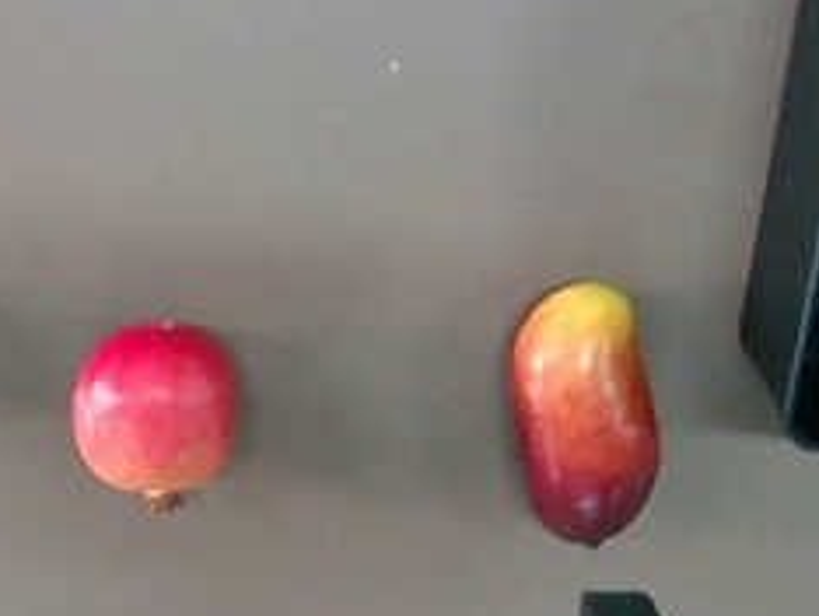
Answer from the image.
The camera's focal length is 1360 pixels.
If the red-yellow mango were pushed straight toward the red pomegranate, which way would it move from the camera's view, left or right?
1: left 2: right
1: left
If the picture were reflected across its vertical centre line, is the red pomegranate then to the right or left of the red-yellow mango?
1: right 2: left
1: right
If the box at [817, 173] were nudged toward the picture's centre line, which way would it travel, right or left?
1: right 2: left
2: left
